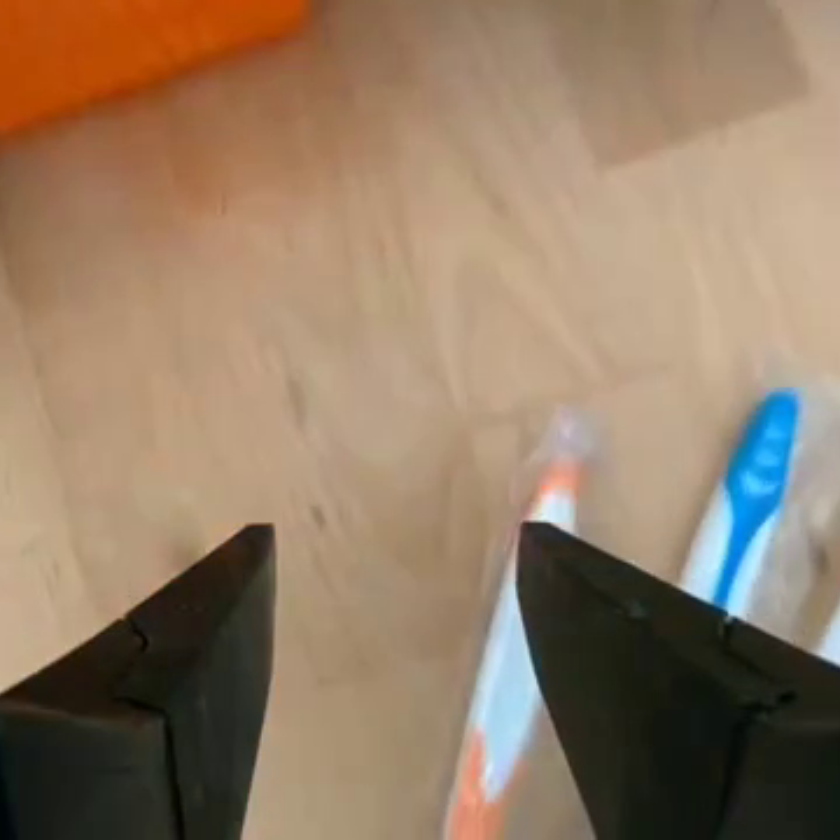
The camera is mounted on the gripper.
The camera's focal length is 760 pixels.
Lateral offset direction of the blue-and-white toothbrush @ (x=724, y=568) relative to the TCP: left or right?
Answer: Right
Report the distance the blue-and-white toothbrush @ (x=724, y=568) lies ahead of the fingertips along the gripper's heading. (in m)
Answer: 0.027 meters
